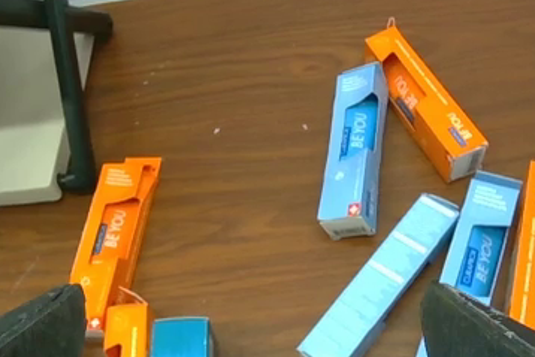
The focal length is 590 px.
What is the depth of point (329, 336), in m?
0.41
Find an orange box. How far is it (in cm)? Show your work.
Location: (449, 138)
Edges: (401, 119), (444, 88)
Size in the image = √((444 - 401)² + (119 - 88)²) = 53 px
Actual size ≈ 4.4 cm
Distance from the camera = focal length × actual size / size in the image = 590 × 4.4 / 53 = 49.0 cm
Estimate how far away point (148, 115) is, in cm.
59.6
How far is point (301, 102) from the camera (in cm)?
57.3
